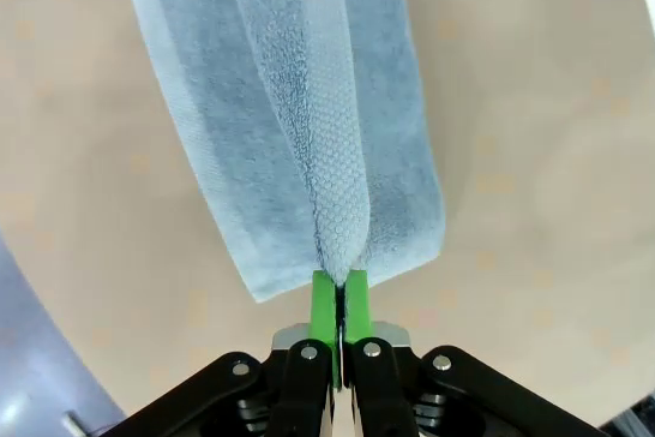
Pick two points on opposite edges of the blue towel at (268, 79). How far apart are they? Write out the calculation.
True span: about 17.5 cm
Edge pixels: (166, 99), (413, 51)
Span in the image = sqrt((413 - 166)^2 + (99 - 51)^2) = 252 px
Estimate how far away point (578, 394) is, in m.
0.404
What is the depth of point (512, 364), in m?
0.376
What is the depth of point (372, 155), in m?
0.307
